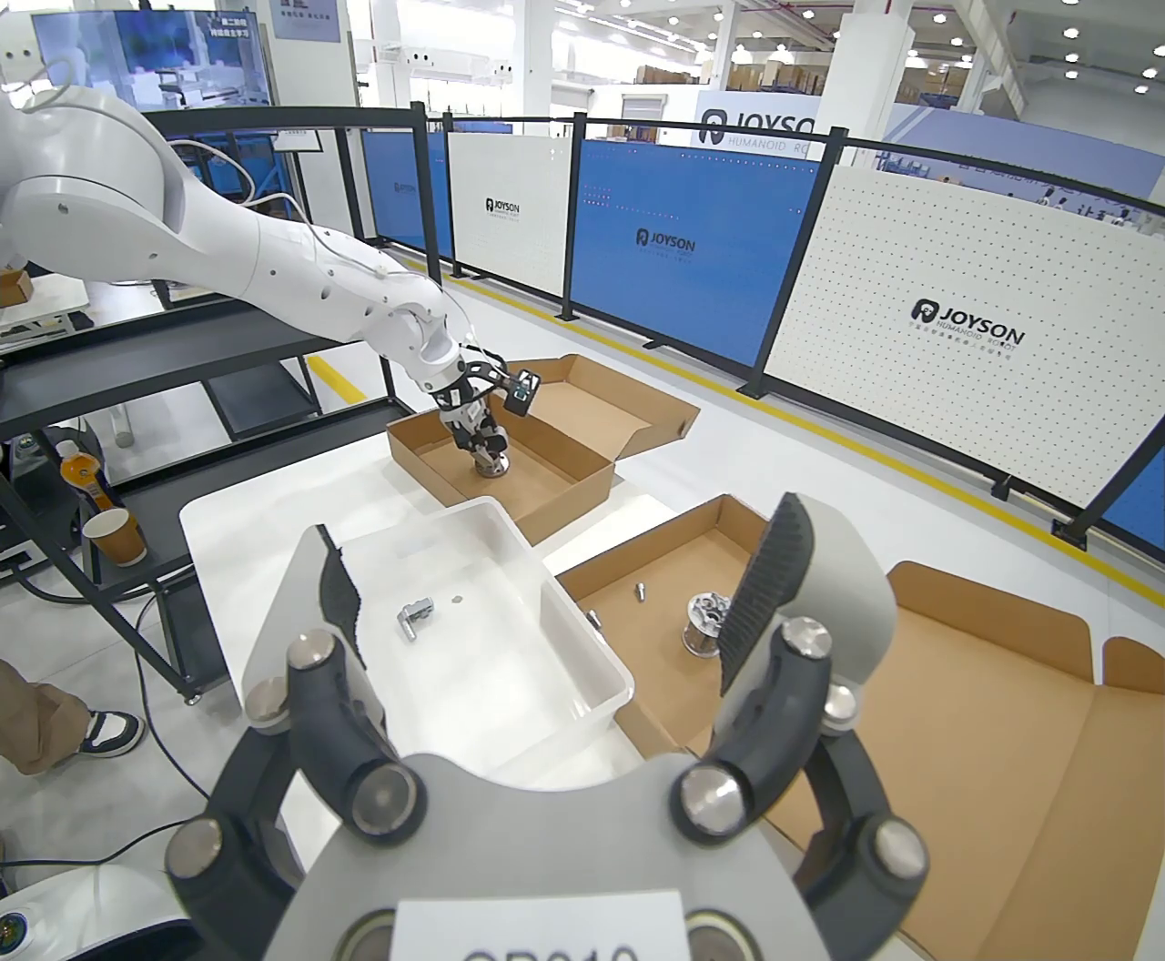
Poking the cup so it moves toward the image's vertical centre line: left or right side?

left

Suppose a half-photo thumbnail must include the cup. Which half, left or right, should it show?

left

